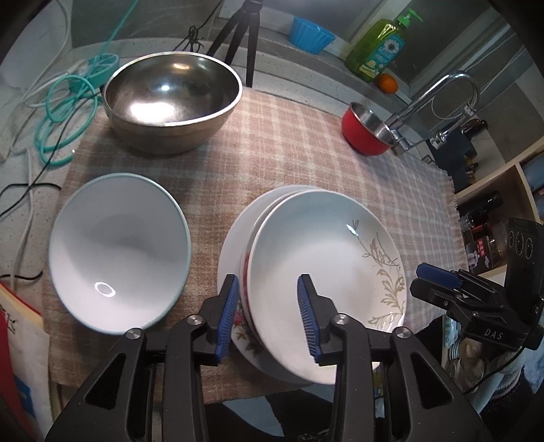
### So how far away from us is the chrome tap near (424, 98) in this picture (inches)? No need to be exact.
12 inches

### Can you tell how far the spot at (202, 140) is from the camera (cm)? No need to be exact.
18 centimetres

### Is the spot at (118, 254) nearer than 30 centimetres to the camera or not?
yes

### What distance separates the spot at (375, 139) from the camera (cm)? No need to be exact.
29 centimetres

